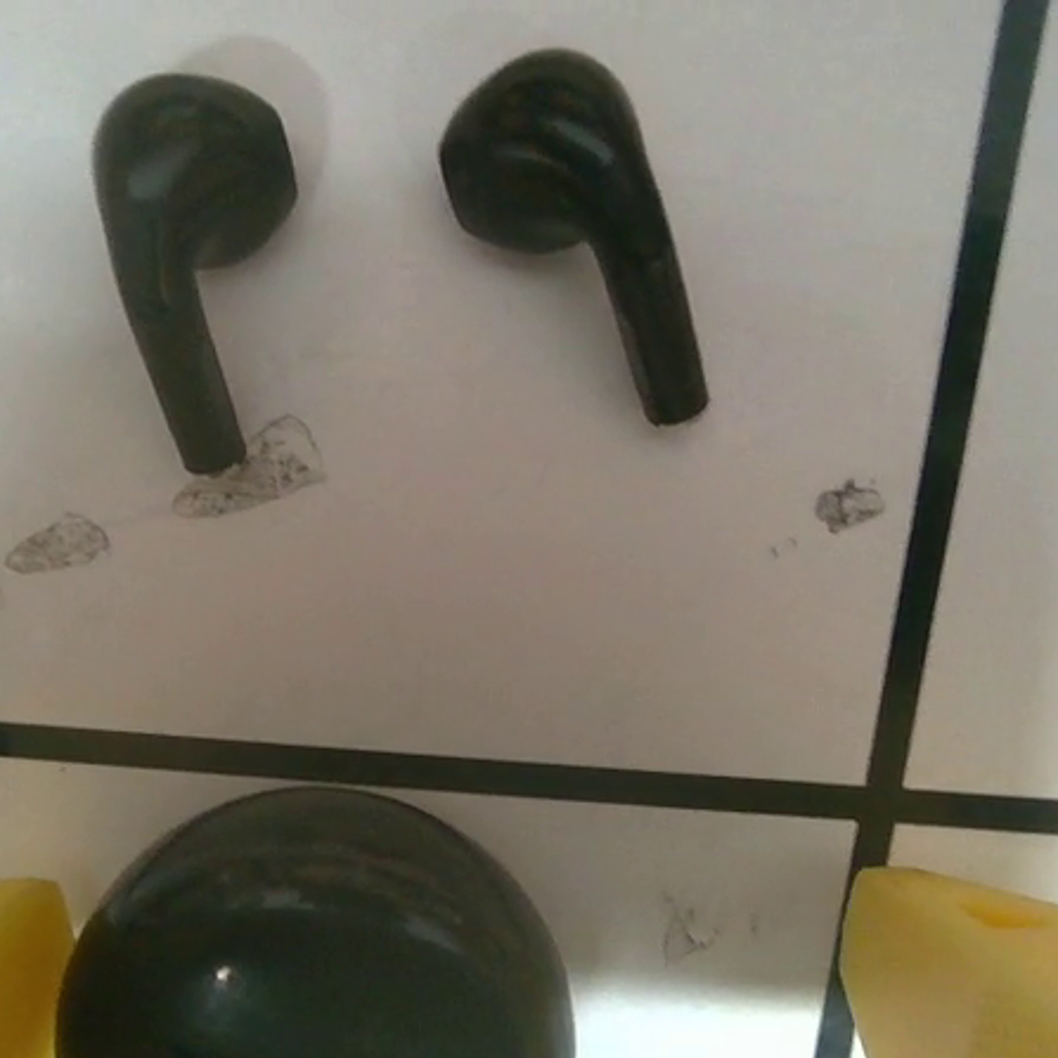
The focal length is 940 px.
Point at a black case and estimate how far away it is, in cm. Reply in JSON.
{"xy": [313, 997], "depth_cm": 8.2}
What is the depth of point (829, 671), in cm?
9.2
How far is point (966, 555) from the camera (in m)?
0.089
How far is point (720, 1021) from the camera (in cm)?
10.1
